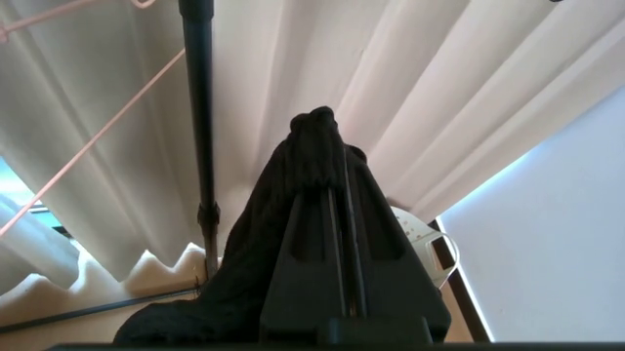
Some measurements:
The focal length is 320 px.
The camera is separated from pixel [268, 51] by 21.0 inches.
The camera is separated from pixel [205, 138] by 12.2 inches.
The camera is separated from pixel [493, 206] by 46.6 inches.
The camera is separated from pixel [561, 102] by 32.8 inches.
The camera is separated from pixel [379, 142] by 31.1 inches.
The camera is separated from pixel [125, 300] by 42.7 inches.
